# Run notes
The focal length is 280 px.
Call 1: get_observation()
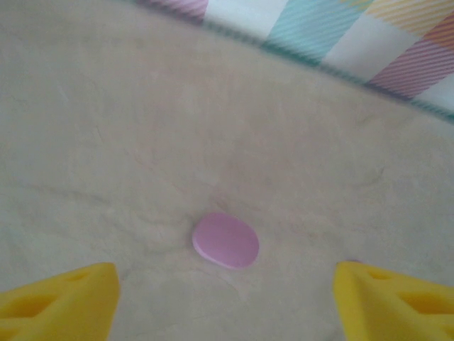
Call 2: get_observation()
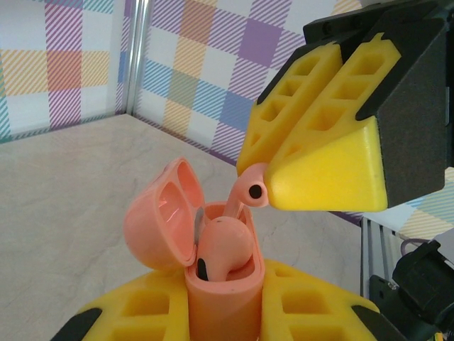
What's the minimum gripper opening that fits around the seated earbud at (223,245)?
14 mm.
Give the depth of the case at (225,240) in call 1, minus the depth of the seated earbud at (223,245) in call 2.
170 mm.
